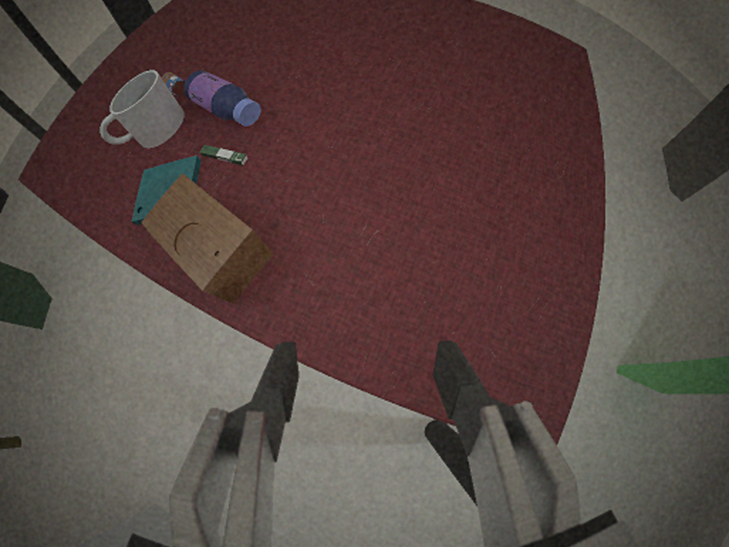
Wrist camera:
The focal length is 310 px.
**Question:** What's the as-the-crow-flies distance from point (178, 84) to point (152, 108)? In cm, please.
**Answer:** 9.6 centimeters

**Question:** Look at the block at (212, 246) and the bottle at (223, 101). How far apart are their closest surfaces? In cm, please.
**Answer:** 9.2 centimeters

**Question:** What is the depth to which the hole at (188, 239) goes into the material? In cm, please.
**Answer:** 0.3 centimeters

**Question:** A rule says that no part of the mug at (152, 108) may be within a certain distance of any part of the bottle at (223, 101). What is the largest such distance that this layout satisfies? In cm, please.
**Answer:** 1.4 centimeters

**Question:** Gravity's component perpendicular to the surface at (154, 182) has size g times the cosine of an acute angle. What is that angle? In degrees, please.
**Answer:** 0 deg

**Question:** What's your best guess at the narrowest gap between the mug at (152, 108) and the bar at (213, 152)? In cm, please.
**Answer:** 7.4 centimeters

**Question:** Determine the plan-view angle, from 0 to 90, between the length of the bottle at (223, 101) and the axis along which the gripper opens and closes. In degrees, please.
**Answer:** 41 deg

